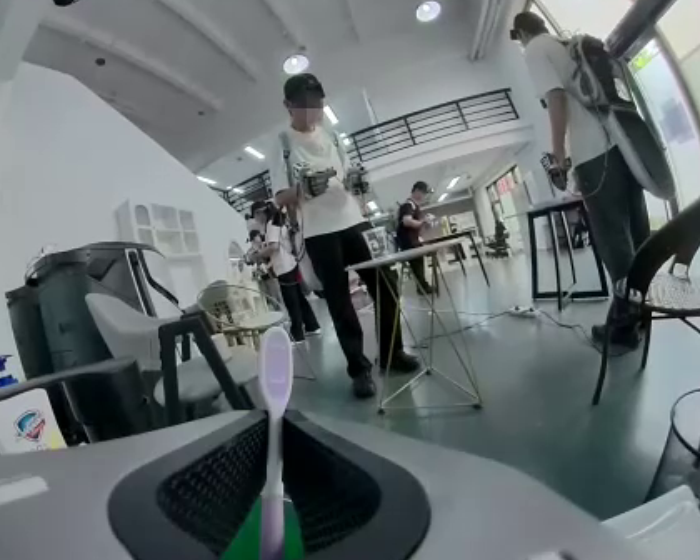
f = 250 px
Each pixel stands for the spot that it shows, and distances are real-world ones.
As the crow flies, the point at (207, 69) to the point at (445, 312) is 6.59 meters.
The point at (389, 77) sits 5.44 meters from the camera.
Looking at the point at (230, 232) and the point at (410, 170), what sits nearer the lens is the point at (230, 232).
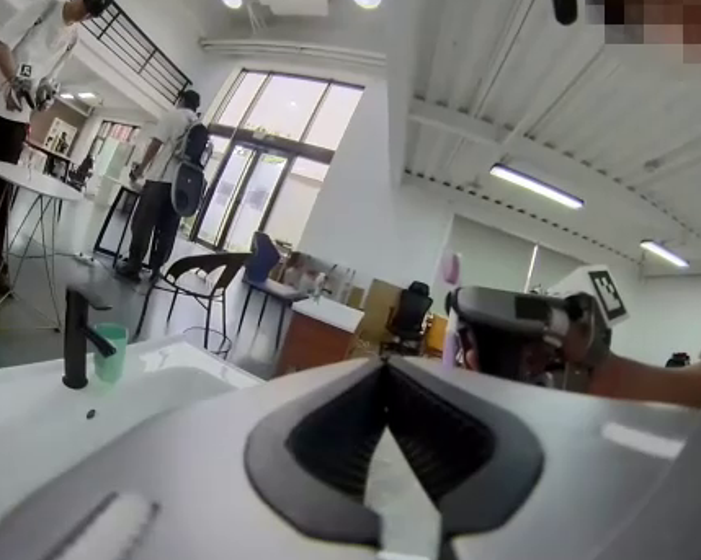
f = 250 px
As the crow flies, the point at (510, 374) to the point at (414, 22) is 1.86 meters.
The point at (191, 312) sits 1.91 meters from the camera.
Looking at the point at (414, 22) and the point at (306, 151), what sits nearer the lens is the point at (414, 22).
